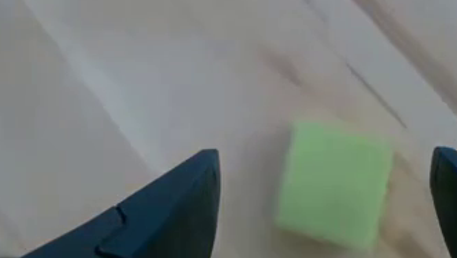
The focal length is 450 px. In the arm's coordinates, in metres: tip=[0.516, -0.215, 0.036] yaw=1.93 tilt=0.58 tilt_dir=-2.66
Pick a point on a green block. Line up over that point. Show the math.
Green block: pixel (339, 163)
Spot straight below the gripper: (330, 170)
Error right in the picture ~ 0.003 m
Error up in the picture ~ 0.002 m
Picture right, in the arm's axes = (cos(yaw), sin(yaw)) = (cos(1.93), sin(1.93)) = (-0.352, 0.936)
Picture up, in the arm's axes = (-sin(yaw), cos(yaw)) = (-0.936, -0.352)
Move = error right * picture right + error up * picture up = 0.003 * (-0.352, 0.936) + 0.002 * (-0.936, -0.352) = (-0.003, 0.002) m
New position = tip + move = (0.516, -0.215) + (-0.003, 0.002) = (0.513, -0.213) m
Length of the move = sqrt((-0.003)**2 + 0.002**2) = 0.004 m
Lined up to begin with (within 0.02 m)? 0.004 < 0.02, so yes
